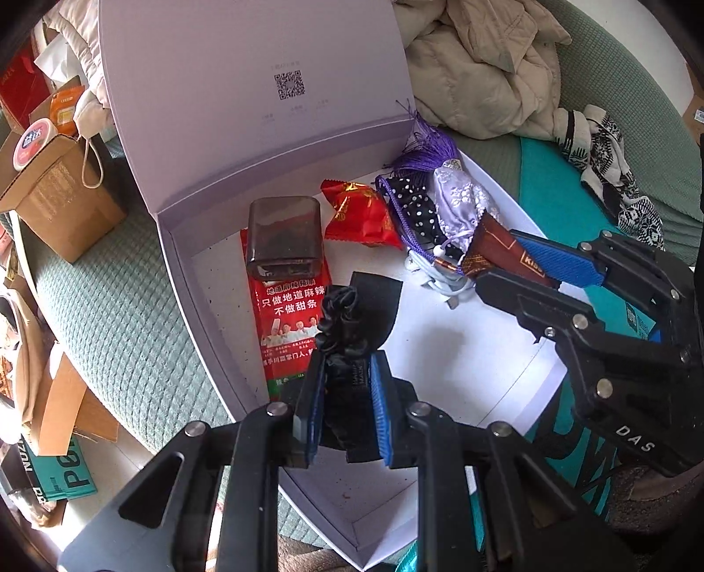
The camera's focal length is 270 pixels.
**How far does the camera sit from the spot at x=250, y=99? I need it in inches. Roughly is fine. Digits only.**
6

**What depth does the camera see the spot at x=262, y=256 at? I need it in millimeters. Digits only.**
170

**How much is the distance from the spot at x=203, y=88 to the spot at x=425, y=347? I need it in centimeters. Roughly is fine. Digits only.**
26

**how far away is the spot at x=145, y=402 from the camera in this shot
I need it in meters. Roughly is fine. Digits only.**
0.17

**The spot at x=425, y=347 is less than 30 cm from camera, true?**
yes

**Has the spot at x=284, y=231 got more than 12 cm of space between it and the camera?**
yes

